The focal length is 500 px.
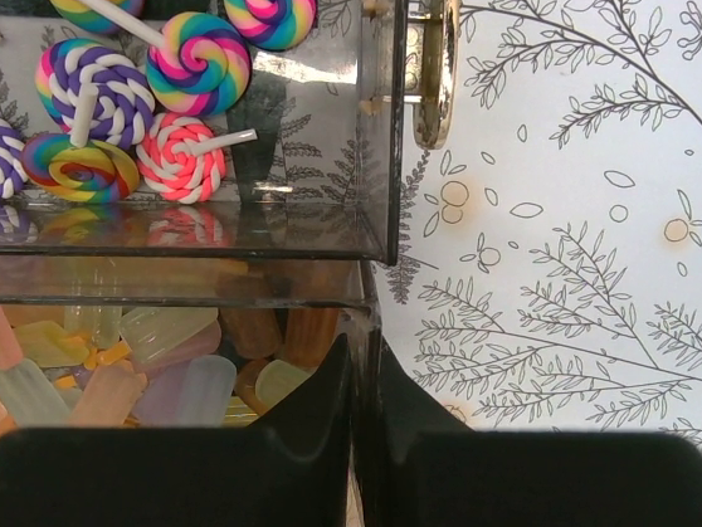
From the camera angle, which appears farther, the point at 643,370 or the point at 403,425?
the point at 643,370

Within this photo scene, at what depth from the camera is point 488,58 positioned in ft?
0.48

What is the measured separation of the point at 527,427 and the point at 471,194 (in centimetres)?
9.0

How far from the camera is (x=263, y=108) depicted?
0.15 meters

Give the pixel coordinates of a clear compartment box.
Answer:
(385, 162)

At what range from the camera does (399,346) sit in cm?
16.7

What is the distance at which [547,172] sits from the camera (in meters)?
0.16

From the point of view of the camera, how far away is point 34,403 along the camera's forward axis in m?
0.15

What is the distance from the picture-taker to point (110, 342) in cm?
15.2

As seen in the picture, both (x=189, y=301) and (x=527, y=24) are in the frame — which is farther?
(x=527, y=24)

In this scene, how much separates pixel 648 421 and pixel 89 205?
20.8cm

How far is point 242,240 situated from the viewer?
0.383 ft

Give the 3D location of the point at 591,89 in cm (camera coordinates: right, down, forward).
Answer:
(7.4, -5.3, 15.0)

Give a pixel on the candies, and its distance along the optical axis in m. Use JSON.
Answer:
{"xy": [115, 364], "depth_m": 0.152}

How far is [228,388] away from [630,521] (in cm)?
14.2

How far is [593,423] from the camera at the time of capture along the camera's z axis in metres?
0.18

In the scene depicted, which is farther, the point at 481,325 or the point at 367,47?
the point at 481,325

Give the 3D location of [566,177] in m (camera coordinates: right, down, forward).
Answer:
(0.069, -0.027, 0.156)
